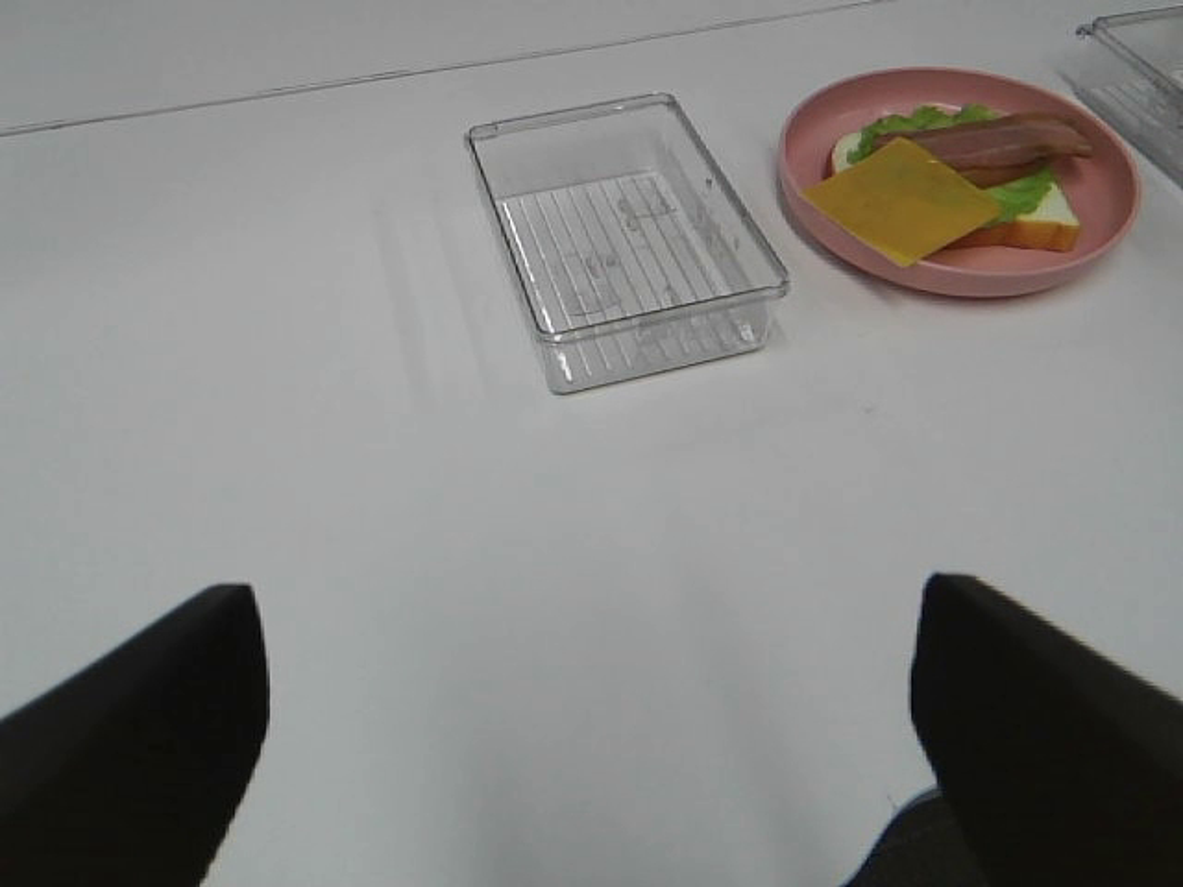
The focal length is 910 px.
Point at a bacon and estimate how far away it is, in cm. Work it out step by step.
Location: (991, 152)
Endpoints: (979, 123), (989, 185)
Apparent size = √((989 − 979)² + (185 − 123)²) = 63 px
Real size ≈ 3.9 cm
Distance = focal length × real size ÷ apparent size = 910 × 3.9 ÷ 63 = 56.3 cm
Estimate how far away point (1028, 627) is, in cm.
10.1
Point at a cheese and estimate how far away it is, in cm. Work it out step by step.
Location: (901, 202)
Endpoints: (870, 245), (933, 158)
Apparent size = √((933 − 870)² + (245 − 158)²) = 107 px
Real size ≈ 6.4 cm
Distance = focal length × real size ÷ apparent size = 910 × 6.4 ÷ 107 = 54.4 cm
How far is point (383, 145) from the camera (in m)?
0.625
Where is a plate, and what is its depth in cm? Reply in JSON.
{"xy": [1102, 189], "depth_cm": 55.2}
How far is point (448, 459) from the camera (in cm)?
44.9
